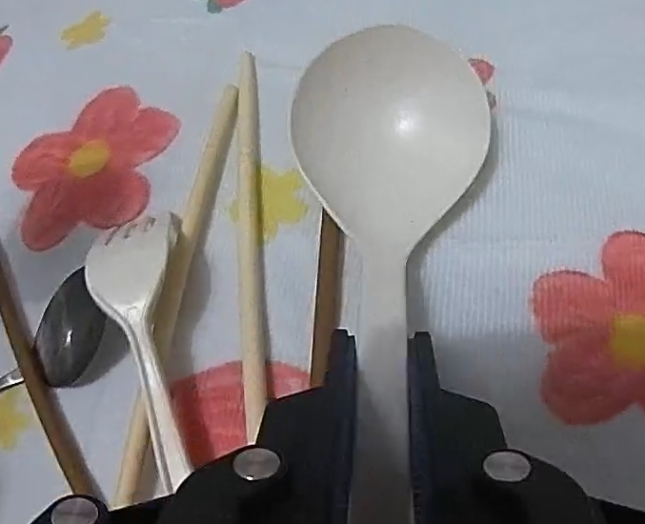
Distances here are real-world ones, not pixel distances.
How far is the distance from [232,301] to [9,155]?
0.12 meters

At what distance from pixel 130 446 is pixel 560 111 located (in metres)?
0.15

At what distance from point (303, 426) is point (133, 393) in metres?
0.07

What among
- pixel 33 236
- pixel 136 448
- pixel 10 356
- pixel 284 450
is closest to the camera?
pixel 284 450

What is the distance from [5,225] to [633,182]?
0.670 ft

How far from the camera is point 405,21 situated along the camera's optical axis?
7.72 inches

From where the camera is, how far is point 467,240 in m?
0.15

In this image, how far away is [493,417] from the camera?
9.4 centimetres

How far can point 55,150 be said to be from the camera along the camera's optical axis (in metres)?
0.20

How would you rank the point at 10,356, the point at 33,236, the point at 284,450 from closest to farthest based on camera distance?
the point at 284,450, the point at 10,356, the point at 33,236

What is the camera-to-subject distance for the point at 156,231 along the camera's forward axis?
155 mm

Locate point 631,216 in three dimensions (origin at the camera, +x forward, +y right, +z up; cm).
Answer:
(14.4, 8.3, 1.1)

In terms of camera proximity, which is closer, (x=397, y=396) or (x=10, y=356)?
(x=397, y=396)

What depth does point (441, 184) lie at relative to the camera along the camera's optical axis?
153mm

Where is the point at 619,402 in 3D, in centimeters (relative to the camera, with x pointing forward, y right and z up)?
(12.2, 6.8, -3.4)

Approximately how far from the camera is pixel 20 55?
23.9 centimetres

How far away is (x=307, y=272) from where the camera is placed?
0.16 meters

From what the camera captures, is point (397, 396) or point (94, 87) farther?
point (94, 87)

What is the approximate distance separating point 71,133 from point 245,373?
12.0 centimetres

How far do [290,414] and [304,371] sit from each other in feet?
0.15

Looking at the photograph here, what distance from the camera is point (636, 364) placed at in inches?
4.92

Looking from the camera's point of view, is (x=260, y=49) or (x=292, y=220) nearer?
(x=292, y=220)

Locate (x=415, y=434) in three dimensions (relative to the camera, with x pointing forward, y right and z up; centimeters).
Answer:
(9.1, 1.5, -2.8)
